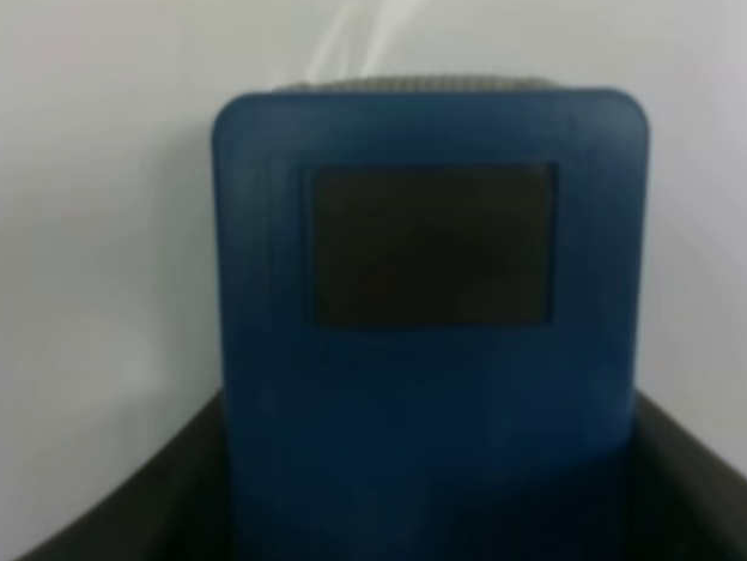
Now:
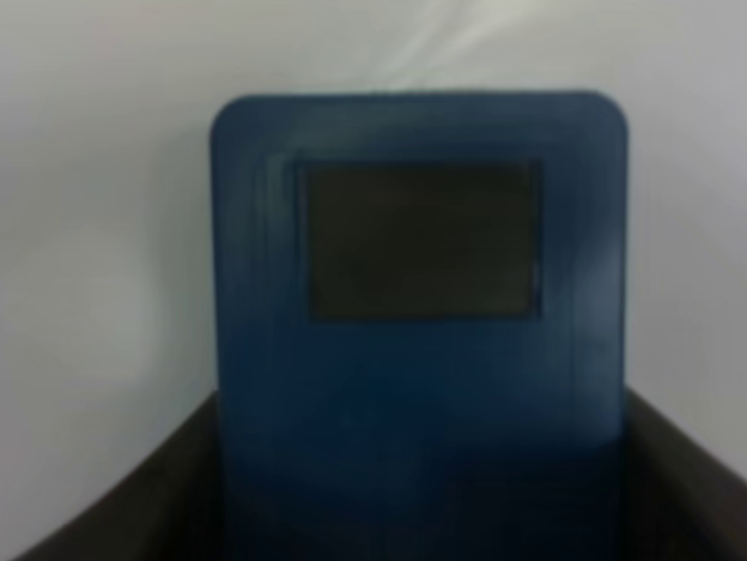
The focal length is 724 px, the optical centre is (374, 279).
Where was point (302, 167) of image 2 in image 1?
moved
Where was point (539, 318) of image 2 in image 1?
moved
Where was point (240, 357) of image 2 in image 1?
moved
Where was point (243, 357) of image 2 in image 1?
moved
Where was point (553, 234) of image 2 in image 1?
moved
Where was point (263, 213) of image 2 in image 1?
moved
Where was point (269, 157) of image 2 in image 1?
moved
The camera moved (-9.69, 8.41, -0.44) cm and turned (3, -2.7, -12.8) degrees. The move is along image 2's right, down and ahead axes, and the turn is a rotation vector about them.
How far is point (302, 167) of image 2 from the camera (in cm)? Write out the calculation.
Match in image 1: it moved, so can't triangulate
Depth ≈ 8.6 cm
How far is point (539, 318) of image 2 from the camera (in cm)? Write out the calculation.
Match in image 1: it moved, so can't triangulate
Depth ≈ 8.9 cm
